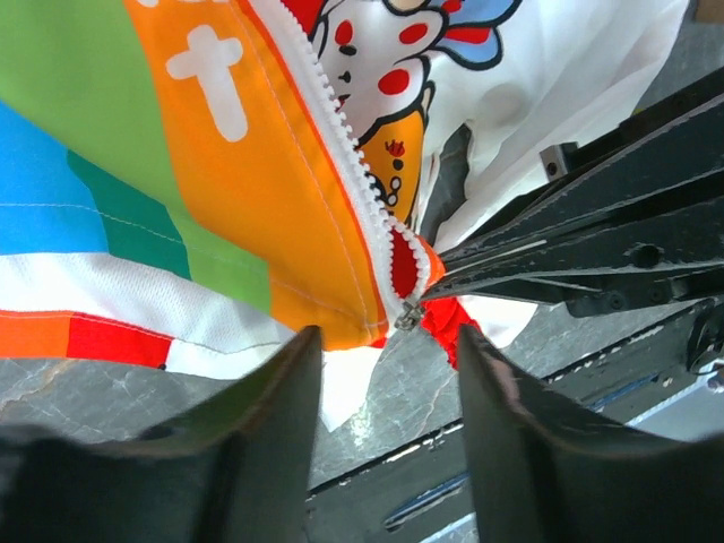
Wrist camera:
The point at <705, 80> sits 15 cm from the camera.
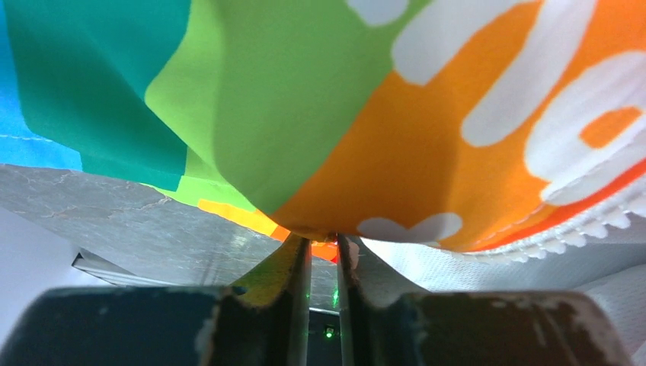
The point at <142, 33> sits 6 cm from the camera.
